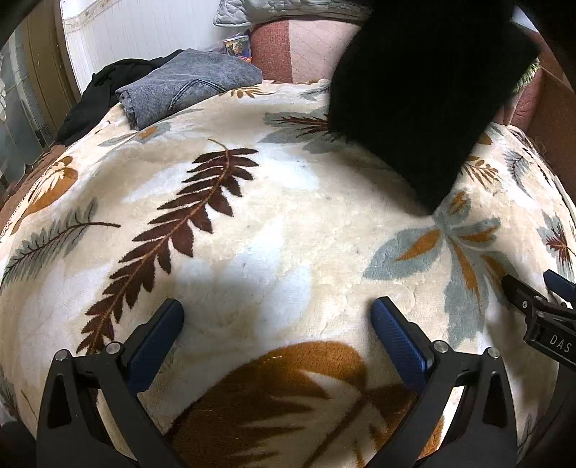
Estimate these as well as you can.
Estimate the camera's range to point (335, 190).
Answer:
158 millimetres from the camera.
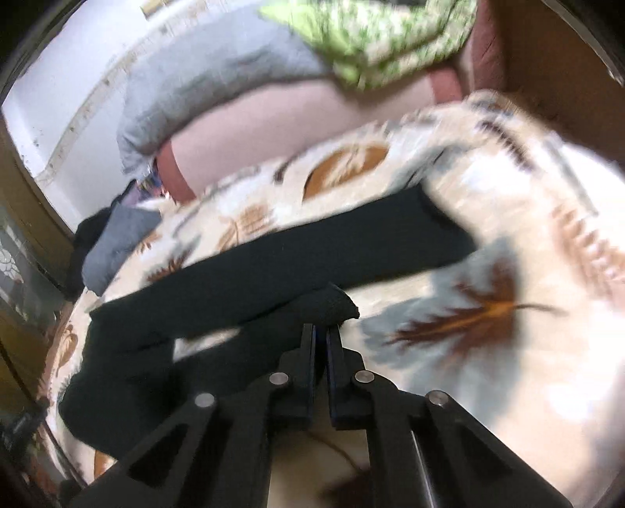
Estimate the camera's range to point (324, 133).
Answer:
453 millimetres from the camera.
